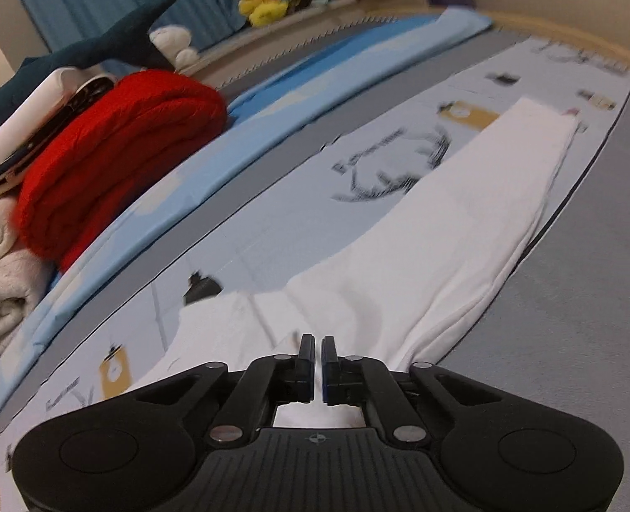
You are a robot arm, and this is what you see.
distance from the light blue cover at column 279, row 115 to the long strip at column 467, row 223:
42 cm.
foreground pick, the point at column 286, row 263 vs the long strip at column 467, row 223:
The long strip at column 467, row 223.
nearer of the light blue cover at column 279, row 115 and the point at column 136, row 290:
The point at column 136, row 290.
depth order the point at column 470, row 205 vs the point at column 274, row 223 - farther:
The point at column 274, row 223.
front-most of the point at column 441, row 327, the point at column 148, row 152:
The point at column 441, row 327.
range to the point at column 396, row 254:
26 cm.
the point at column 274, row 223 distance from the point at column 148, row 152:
43 cm.
